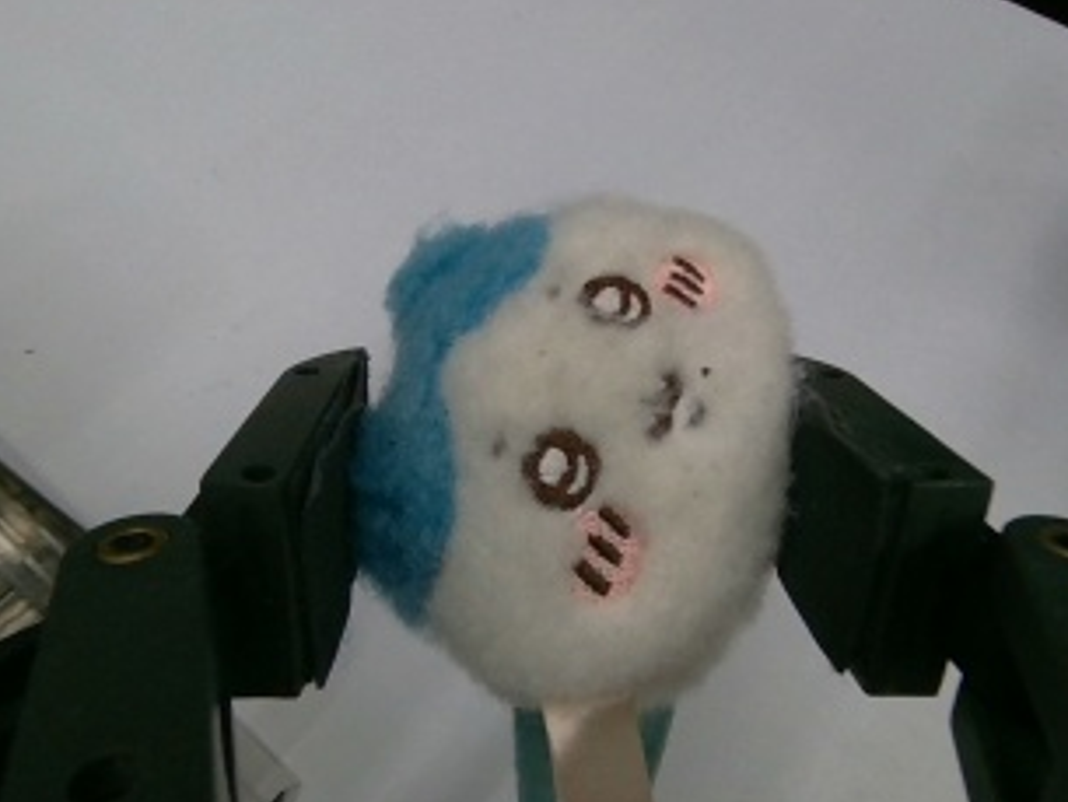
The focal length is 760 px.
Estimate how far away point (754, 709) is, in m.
0.175
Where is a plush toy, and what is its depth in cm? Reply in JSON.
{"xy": [569, 478], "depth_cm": 6.9}
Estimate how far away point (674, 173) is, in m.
0.256
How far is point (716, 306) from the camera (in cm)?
7.7
